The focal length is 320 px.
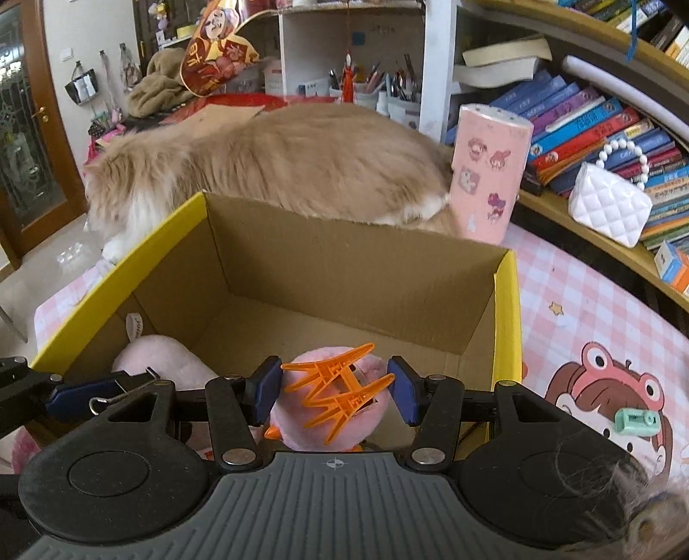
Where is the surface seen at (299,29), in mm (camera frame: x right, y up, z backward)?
(-79, 597, -571)

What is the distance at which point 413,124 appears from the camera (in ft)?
1.836

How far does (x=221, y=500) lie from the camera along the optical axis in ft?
0.134

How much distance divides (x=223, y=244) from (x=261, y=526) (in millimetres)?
254

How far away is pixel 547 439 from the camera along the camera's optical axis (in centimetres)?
5.5

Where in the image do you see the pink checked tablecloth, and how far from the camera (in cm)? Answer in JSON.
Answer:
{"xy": [581, 310], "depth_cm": 29.0}

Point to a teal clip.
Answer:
(637, 420)

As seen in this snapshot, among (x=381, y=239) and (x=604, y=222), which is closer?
(x=381, y=239)

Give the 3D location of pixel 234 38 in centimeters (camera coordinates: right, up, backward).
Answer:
(-22.7, 56.8, -54.9)

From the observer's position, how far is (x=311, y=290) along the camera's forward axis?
0.875 ft

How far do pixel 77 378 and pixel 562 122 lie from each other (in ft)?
1.993

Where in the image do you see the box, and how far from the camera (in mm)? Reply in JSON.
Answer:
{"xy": [345, 259], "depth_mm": 231}

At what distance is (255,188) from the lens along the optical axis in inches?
13.77

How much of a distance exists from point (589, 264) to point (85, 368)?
23.14 inches

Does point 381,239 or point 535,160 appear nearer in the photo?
point 381,239

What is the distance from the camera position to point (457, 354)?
256mm

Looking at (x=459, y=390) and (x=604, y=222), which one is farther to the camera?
(x=604, y=222)

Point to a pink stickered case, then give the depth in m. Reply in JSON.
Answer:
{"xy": [489, 172], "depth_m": 0.301}

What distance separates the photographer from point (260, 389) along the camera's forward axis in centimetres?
10.0

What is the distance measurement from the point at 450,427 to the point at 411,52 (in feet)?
2.647

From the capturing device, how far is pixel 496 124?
0.266 meters
